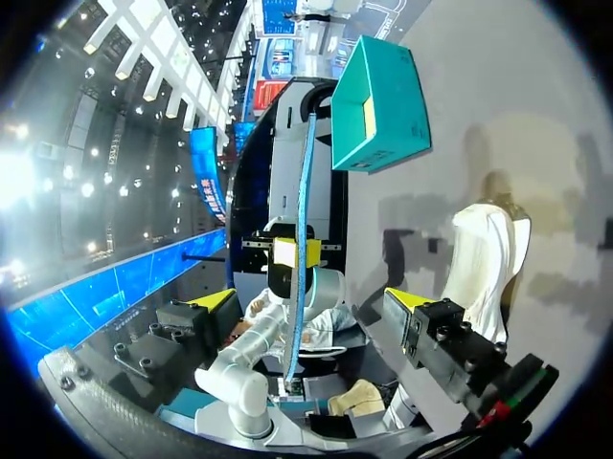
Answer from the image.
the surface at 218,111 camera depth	608 centimeters
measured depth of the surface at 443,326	6 centimeters
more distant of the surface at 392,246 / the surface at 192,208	The surface at 192,208
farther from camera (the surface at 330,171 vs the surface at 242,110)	The surface at 242,110
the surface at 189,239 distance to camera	609 centimeters
